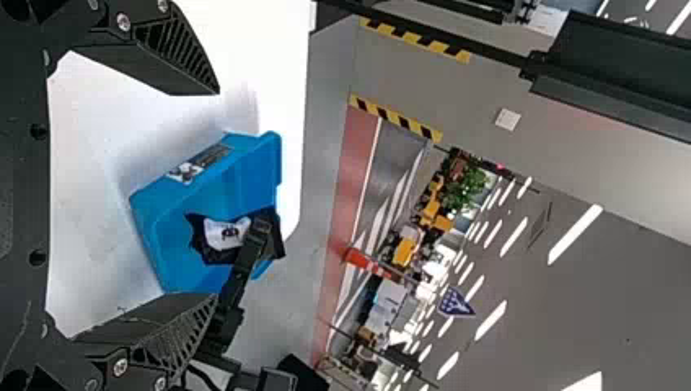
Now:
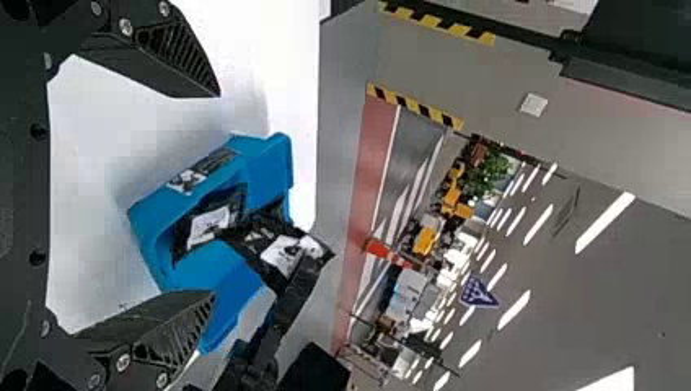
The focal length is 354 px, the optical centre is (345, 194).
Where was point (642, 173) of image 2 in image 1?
[606, 186]
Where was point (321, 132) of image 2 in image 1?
[304, 142]
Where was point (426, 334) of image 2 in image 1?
[405, 347]
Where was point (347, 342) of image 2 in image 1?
[327, 355]
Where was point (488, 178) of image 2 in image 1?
[466, 191]
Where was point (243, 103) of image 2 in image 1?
[237, 104]
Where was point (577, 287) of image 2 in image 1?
[550, 297]
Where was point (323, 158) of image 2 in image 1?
[305, 167]
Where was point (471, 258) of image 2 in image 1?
[450, 270]
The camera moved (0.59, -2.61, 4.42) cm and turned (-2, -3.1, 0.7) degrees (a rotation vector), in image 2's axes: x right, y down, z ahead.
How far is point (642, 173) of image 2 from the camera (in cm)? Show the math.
Same point in image 1: (606, 186)
Lens distortion: small
Corrected for the turn = (606, 186) rotated by (2, 3.1, -0.7) degrees = (637, 170)
Shift in x = 637 - 642 = -5 px, too small to triangulate
Estimated depth ~ 208.7 cm
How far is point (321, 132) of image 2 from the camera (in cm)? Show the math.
Same point in image 1: (304, 142)
Lens distortion: small
Corrected for the turn = (304, 142) rotated by (2, 3.1, -0.7) degrees = (322, 130)
Shift in y = 130 - 132 = -2 px, too small to triangulate
Estimated depth ~ 244.6 cm
